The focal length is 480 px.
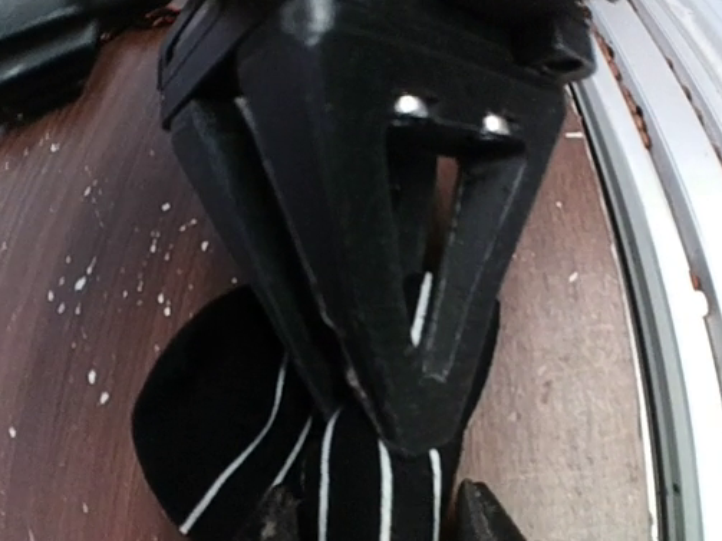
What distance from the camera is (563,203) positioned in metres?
0.142

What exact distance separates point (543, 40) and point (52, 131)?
9.89 inches

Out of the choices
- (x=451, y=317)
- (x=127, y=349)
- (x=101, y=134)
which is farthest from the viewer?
(x=101, y=134)

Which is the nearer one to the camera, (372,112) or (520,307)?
(372,112)

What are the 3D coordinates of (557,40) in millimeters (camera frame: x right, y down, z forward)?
(36, -42, 76)

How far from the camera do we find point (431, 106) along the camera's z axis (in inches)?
2.72

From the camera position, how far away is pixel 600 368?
0.115 m

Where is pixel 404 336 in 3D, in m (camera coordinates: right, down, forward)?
(0.007, 0.011, 0.077)

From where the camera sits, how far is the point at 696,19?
0.585ft

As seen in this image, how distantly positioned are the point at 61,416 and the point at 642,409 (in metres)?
0.175

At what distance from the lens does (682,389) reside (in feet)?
0.351

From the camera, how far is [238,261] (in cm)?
9.9

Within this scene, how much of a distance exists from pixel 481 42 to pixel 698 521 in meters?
0.121

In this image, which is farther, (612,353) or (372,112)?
(612,353)

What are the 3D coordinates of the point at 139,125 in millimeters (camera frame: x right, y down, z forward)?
(-104, -67, 203)

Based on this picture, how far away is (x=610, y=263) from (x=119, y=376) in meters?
0.155

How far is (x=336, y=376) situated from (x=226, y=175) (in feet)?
0.149

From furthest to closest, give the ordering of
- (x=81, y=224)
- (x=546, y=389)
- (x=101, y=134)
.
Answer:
(x=101, y=134)
(x=81, y=224)
(x=546, y=389)

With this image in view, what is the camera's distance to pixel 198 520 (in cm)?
9.6

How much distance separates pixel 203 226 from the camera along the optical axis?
16.3 cm

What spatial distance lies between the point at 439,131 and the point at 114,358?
0.126 metres

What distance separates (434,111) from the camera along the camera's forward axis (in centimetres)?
7.0

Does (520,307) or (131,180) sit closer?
(520,307)
